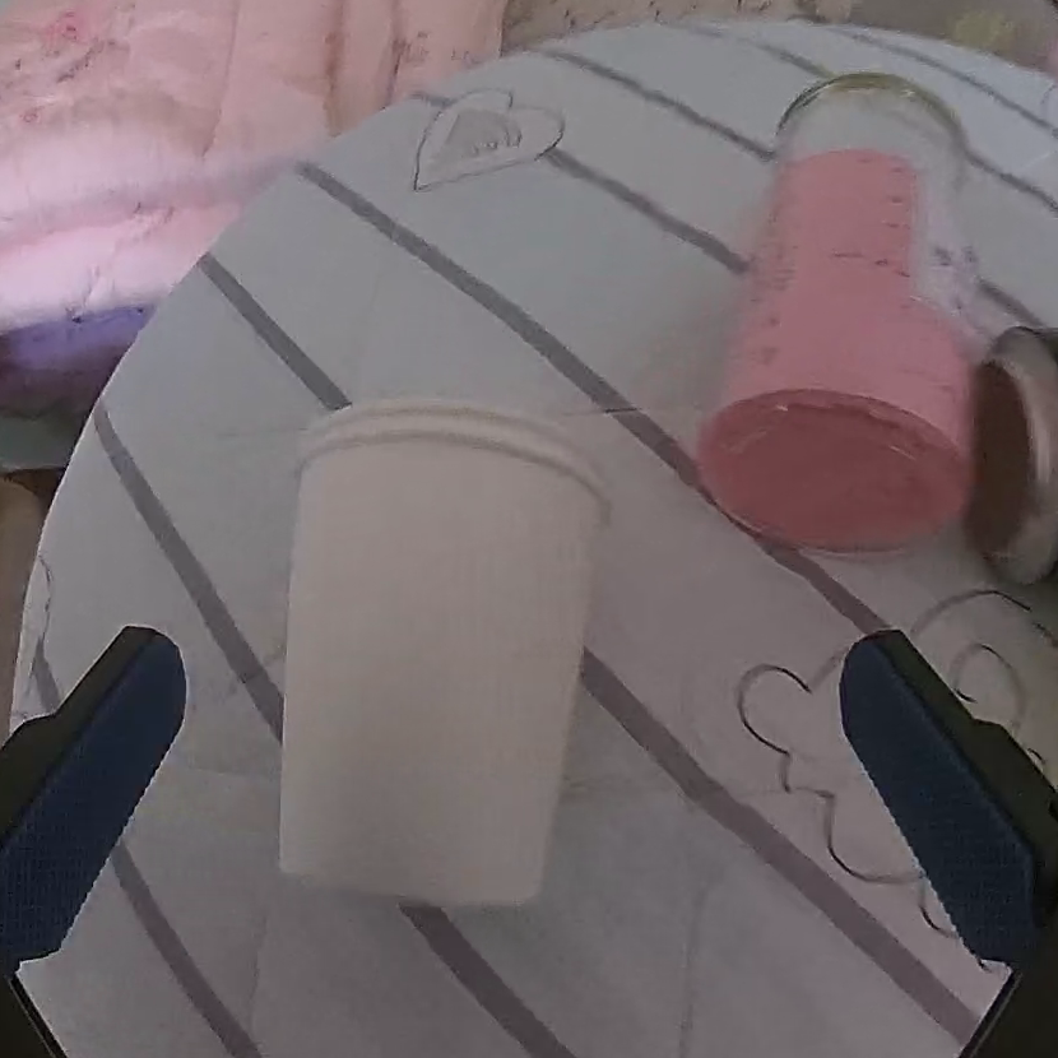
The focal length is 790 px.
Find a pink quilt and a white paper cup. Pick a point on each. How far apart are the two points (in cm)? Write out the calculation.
Pink quilt: at (73, 165), depth ≈ 68.8 cm
White paper cup: at (441, 574), depth ≈ 14.3 cm
Offset across the image ≈ 51.9 cm
Depth offset = 68.8 - 14.3 = 54.5 cm
Distance = √(offset across the image² + depth offset²) = √(51.9² + 54.5²) = 75.3 cm
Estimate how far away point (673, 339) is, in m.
0.238
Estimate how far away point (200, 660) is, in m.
0.196
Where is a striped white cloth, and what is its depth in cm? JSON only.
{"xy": [731, 993], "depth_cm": 13.2}
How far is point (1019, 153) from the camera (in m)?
0.273
